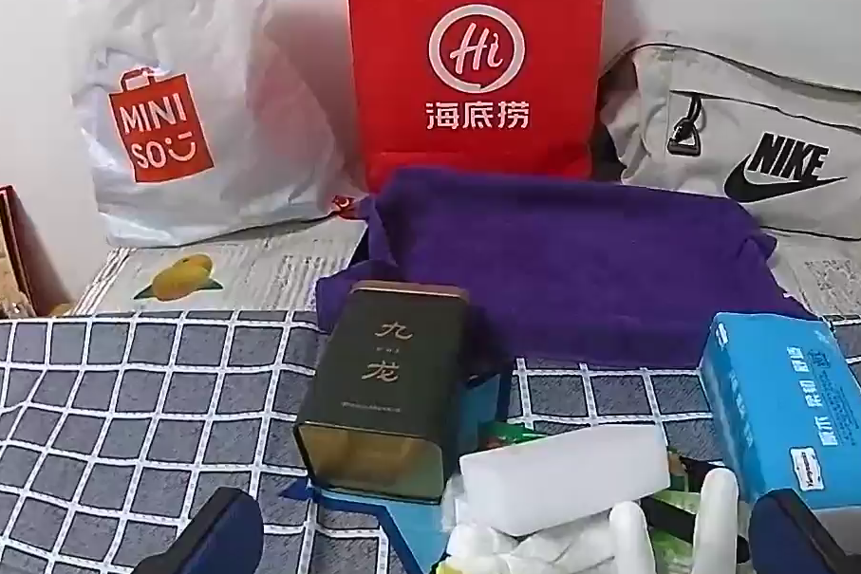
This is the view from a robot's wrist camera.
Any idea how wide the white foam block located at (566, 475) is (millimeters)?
Measured across, the white foam block located at (566, 475) comes to 38 mm.
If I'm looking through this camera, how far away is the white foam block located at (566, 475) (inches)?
The estimated depth of the white foam block located at (566, 475) from the camera is 9.3 in.
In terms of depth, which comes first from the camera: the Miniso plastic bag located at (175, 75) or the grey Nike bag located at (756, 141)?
Between the Miniso plastic bag located at (175, 75) and the grey Nike bag located at (756, 141), the one closer to the camera is the Miniso plastic bag.
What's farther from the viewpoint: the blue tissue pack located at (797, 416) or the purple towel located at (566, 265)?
From the camera's viewpoint, the farther of the blue tissue pack located at (797, 416) and the purple towel located at (566, 265) is the purple towel.
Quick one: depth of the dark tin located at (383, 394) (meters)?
From where the picture was taken, the dark tin located at (383, 394) is about 0.294 m away.
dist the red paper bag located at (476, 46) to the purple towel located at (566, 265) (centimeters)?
The real-world distance between the red paper bag located at (476, 46) and the purple towel located at (566, 265) is approximately 21.3 cm.
